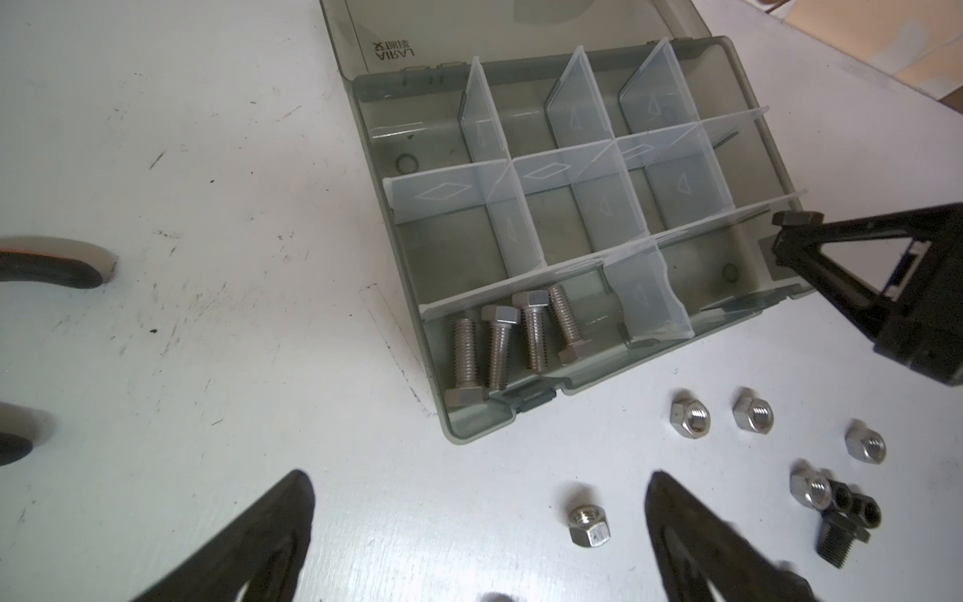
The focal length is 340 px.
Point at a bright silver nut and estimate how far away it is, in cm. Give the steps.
Position in the image: (690, 419)
Edge pixels: (670, 418), (710, 418)
Span in the image = 710 - 670 = 40 px
Actual span: about 2.9 cm
Depth = focal length * actual span / span in the image = 340 * 2.9 / 40 = 24.6 cm
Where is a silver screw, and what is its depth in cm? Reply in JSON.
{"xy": [503, 316], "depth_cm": 20.5}
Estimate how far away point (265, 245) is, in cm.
20.7
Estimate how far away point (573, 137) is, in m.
0.24
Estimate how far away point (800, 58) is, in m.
0.35
